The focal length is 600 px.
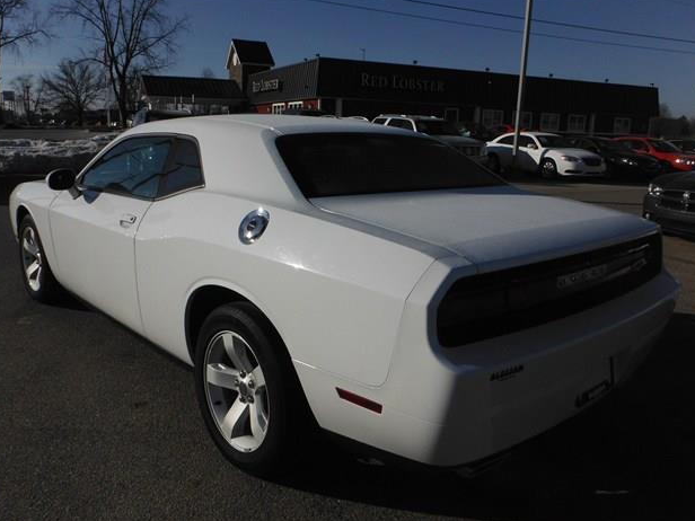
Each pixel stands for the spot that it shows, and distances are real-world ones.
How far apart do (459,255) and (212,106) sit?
4900 centimetres

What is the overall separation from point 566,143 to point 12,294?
61.4 feet

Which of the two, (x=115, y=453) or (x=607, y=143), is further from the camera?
(x=607, y=143)

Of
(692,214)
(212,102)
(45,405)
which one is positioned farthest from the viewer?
(212,102)

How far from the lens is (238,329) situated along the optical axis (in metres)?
2.44

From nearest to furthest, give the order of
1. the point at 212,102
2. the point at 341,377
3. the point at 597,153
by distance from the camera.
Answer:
the point at 341,377 → the point at 597,153 → the point at 212,102

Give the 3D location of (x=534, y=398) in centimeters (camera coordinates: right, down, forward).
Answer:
(63, 47, 205)

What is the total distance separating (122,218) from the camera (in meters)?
3.25

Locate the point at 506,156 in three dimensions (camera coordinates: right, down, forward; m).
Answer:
(5.30, -3.49, 20.15)

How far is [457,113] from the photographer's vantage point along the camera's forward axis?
40.7m

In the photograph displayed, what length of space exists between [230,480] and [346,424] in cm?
73

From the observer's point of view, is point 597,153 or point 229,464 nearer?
point 229,464

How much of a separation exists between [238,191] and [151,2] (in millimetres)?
52521

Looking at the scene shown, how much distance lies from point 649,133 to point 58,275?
168 ft

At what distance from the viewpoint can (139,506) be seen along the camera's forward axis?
235cm

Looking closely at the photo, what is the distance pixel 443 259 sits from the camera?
1917 millimetres

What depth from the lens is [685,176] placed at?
8084 mm

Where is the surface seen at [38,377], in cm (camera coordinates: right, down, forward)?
(-180, 68, 351)

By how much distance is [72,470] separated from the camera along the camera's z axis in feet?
8.47

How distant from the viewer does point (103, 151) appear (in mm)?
3956

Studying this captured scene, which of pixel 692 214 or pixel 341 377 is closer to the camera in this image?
pixel 341 377

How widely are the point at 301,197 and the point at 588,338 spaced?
1.25 m

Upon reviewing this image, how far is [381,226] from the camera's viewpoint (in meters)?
2.24
